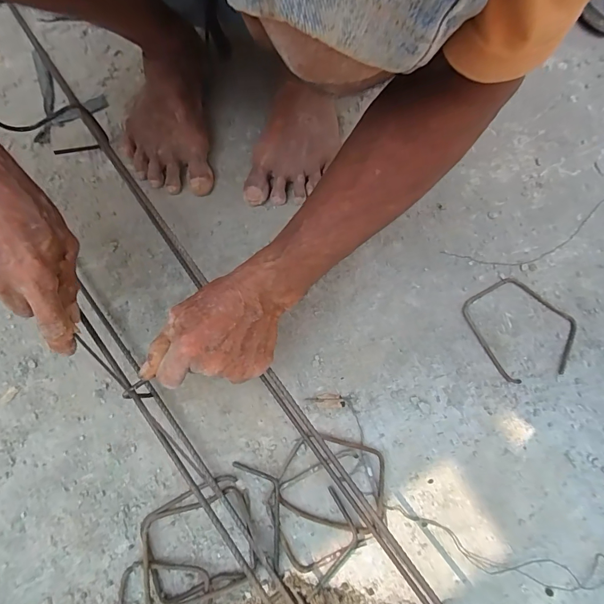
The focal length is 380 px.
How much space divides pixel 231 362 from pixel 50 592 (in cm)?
26.6

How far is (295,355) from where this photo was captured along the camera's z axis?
399 millimetres

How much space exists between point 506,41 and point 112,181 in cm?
42.4

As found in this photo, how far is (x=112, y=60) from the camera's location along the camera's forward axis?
1.671 feet

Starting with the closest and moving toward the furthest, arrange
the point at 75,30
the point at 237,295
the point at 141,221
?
the point at 237,295 < the point at 141,221 < the point at 75,30

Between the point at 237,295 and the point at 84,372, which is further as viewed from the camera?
the point at 84,372

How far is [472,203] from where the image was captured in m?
0.462

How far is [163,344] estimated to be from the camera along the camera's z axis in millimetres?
303

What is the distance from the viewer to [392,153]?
0.263 metres

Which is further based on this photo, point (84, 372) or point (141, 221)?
point (141, 221)

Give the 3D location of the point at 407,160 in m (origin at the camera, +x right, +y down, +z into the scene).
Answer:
(0.073, -0.098, 0.260)

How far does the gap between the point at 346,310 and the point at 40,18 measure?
586 millimetres

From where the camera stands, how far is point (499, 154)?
0.492 metres

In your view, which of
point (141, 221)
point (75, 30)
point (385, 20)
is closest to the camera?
point (385, 20)

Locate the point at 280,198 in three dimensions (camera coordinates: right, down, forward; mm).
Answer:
(-25, -121, 441)

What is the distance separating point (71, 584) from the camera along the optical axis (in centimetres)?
32.9

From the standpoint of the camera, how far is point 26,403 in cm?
37.0

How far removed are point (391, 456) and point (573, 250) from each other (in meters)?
0.325

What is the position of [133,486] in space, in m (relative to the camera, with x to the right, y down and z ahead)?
(-0.159, 0.174, 0.354)

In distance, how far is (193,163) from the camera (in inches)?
17.25

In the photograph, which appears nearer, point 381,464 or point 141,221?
point 381,464

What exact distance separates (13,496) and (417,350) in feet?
1.365

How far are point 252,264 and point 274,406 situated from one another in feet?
0.513
